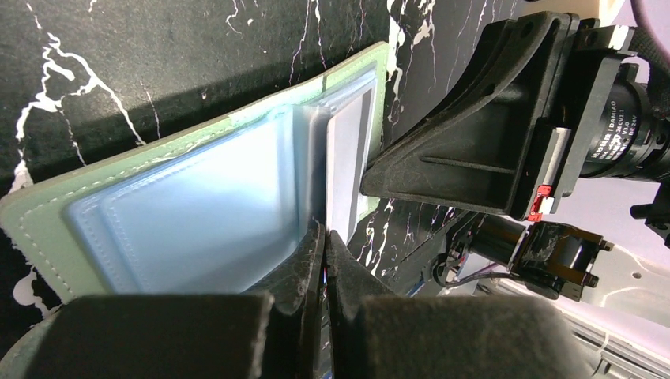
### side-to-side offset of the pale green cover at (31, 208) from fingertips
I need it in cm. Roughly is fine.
Approximately 7 cm to the left.

